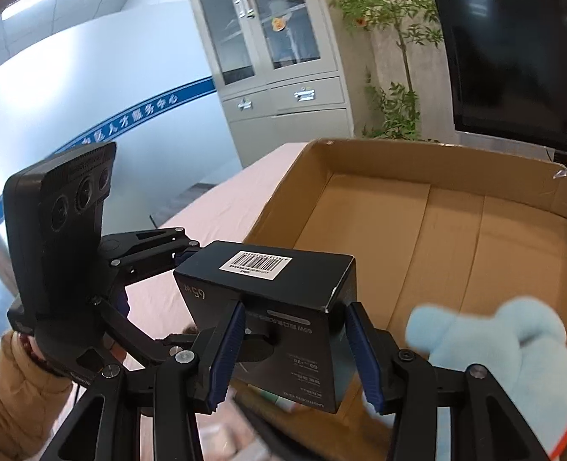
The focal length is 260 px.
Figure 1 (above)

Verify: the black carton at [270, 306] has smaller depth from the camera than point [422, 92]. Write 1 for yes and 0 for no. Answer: 1
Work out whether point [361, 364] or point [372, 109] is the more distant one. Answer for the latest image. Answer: point [372, 109]
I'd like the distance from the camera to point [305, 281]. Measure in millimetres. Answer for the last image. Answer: about 115 mm
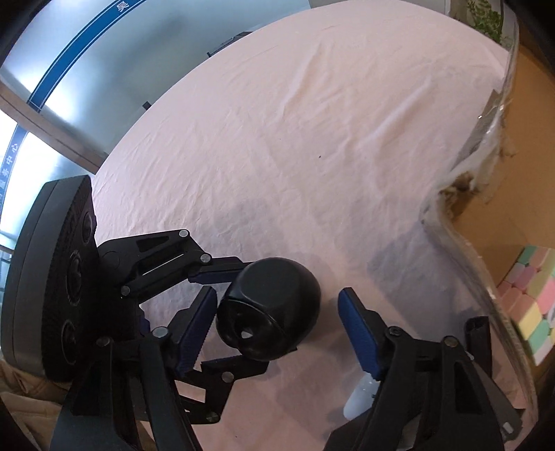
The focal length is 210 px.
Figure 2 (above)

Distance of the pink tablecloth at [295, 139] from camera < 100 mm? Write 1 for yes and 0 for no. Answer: 0
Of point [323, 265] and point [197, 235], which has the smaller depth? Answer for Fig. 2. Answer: point [323, 265]
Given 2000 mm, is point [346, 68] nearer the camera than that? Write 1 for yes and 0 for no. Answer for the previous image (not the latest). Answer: 1
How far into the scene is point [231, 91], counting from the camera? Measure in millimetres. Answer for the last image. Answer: about 256 mm
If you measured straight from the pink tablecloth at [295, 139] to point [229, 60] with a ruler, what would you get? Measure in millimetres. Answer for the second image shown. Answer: about 283 mm
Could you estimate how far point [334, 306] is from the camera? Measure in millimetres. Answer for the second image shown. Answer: about 140 mm
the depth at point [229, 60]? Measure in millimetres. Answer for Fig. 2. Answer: about 300 mm
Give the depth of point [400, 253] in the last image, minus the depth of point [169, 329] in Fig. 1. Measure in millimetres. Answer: -162 mm
